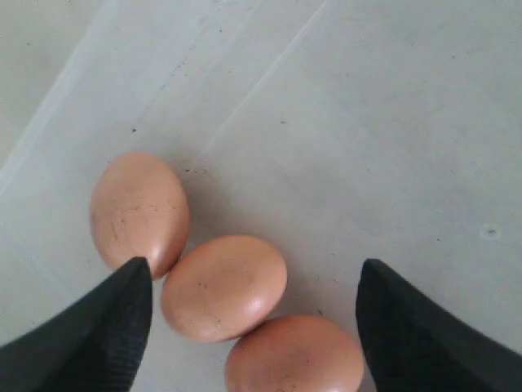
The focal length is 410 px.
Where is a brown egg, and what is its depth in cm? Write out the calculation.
Location: (140, 216)
Edges: (91, 202), (188, 224)
Span in pixels = √((188 − 91)² + (224 − 202)²) = 99 px
Real span ≈ 4.2 cm
Depth = focal length × real span / span in pixels = 410 × 4.2 / 99 = 17.4 cm
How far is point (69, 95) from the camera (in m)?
0.220
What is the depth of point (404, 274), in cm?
18.1
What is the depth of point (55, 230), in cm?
24.1
